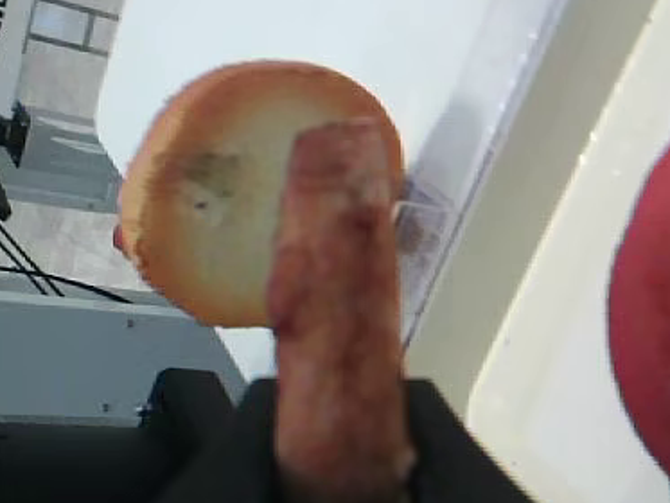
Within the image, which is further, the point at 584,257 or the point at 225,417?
the point at 225,417

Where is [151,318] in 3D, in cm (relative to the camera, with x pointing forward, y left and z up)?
(99.4, 20.7, -7.6)

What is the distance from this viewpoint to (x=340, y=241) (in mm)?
96

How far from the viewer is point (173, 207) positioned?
0.903 feet

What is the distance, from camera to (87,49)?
3463 mm

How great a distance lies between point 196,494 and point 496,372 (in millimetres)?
193

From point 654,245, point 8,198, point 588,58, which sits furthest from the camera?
point 8,198

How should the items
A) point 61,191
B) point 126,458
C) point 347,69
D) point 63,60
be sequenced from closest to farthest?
1. point 347,69
2. point 126,458
3. point 61,191
4. point 63,60

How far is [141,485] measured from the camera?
16.29 inches

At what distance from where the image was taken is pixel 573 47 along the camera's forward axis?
0.788 ft

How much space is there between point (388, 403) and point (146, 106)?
53.2 cm

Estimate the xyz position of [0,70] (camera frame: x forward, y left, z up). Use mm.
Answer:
(3102, 1169, 632)

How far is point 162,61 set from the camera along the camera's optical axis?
0.581 m

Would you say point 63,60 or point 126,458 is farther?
point 63,60

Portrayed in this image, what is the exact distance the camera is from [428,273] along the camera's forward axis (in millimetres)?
279

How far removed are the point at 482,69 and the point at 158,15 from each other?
39.2 cm

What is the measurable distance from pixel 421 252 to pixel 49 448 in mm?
215

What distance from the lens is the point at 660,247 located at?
180 mm

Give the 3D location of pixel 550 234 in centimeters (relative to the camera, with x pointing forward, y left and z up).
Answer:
(25.8, -6.4, 0.5)

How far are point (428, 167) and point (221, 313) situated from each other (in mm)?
89

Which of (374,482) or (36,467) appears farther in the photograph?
(36,467)

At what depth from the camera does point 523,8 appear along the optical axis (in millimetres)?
247

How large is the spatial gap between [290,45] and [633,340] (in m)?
0.288
